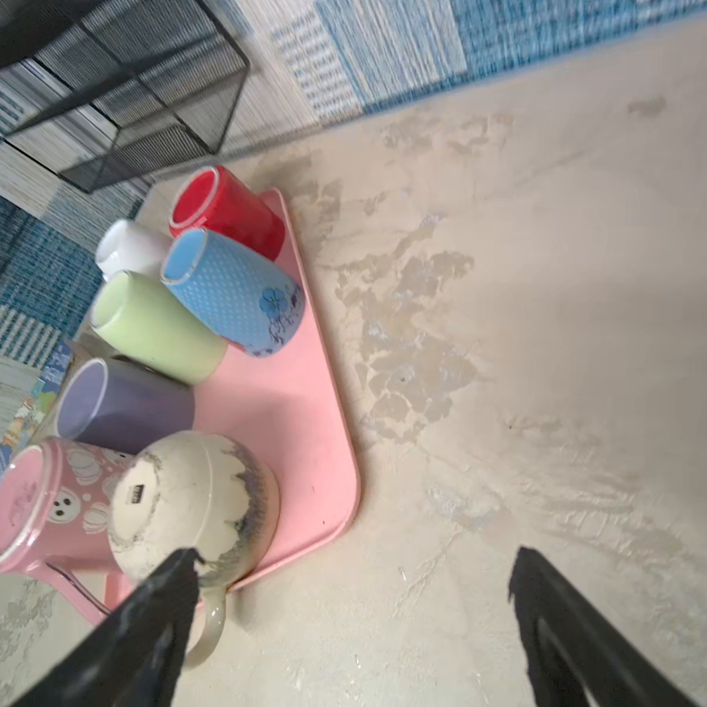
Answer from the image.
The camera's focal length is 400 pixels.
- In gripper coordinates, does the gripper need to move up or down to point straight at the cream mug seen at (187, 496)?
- Down.
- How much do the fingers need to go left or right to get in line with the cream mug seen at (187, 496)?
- 101 mm to the left.
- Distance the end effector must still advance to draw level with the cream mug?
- 120 mm.
